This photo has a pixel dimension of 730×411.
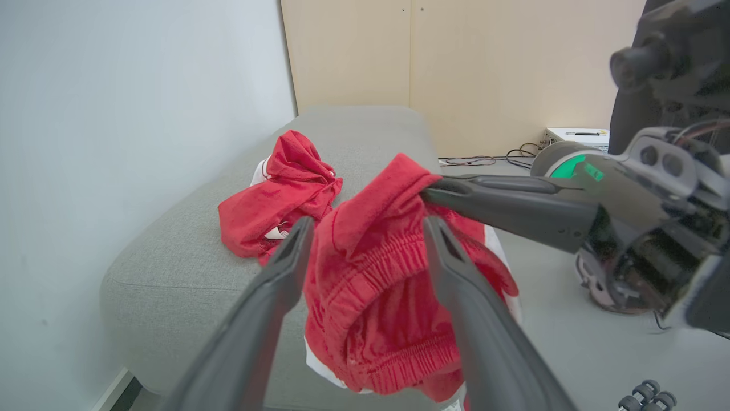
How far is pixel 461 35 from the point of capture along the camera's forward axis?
3.805 feet

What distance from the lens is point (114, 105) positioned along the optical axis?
1.632 ft

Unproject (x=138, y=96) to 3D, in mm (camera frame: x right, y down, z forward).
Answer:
(-450, -202, 546)

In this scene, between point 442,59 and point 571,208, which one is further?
point 442,59

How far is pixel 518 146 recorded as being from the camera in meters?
1.391

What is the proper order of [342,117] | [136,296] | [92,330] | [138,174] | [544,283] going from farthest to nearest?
[342,117], [544,283], [138,174], [92,330], [136,296]

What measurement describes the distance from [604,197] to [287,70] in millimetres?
1303

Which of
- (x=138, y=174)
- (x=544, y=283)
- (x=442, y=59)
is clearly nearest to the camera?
(x=138, y=174)

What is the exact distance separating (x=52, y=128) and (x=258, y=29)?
0.755 meters

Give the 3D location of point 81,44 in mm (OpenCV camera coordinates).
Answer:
(-461, -252, 432)

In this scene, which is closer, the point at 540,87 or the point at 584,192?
the point at 584,192

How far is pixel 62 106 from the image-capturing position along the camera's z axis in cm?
41.0

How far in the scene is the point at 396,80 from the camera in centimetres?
124.7

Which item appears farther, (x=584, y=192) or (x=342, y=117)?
(x=342, y=117)

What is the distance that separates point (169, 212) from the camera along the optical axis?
1.633 ft

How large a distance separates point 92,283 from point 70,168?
194 millimetres

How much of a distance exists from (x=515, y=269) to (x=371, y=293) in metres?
0.795

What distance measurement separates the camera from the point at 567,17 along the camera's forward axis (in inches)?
43.75

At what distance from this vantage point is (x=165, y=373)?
39.6 cm

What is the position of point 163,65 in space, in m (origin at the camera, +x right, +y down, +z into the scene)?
(-0.438, -0.290, 0.600)

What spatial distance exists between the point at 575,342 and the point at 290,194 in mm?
677

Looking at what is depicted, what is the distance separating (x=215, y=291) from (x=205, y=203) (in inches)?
7.55

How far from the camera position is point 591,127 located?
4.358 ft
